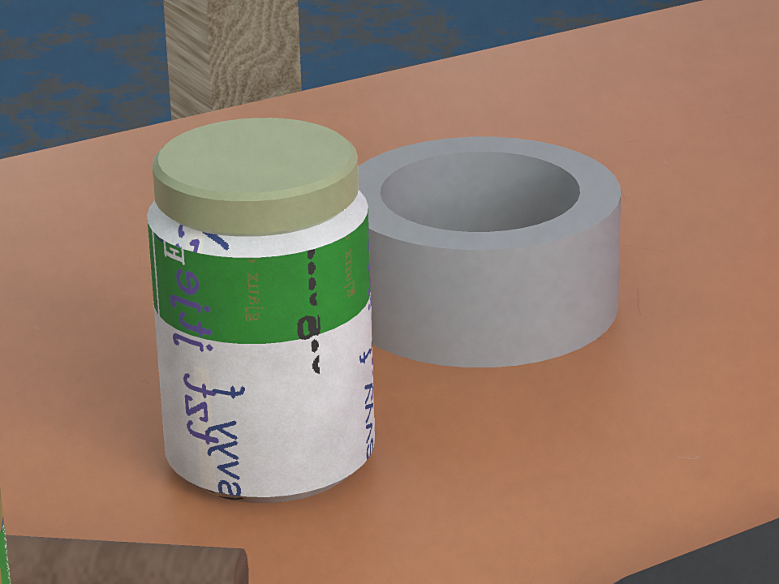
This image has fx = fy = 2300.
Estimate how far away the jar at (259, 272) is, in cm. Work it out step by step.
Real span ~ 12.8 cm
Edges: (254, 117), (267, 502)
Span in pixels = sqrt((267 - 254)**2 + (502 - 117)**2) = 385 px
Distance = focal length * real span / span in pixels = 2300 * 12.8 / 385 = 76.5 cm
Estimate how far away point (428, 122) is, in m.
1.066
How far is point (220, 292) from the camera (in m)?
0.727
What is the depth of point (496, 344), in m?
0.844
